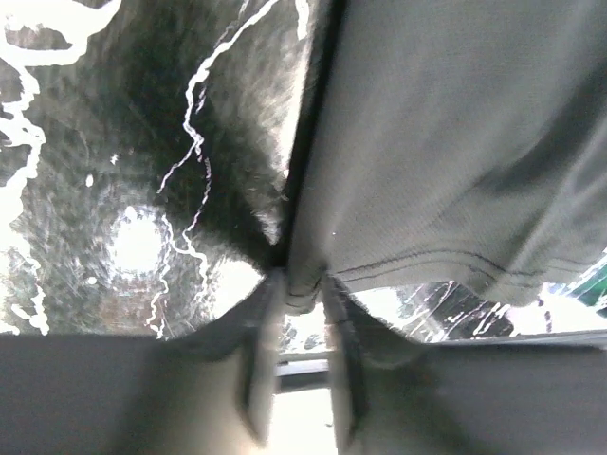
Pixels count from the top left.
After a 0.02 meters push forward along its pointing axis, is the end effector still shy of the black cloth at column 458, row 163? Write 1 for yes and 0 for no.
1
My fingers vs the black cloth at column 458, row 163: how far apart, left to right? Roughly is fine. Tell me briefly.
About 0.06 meters right.
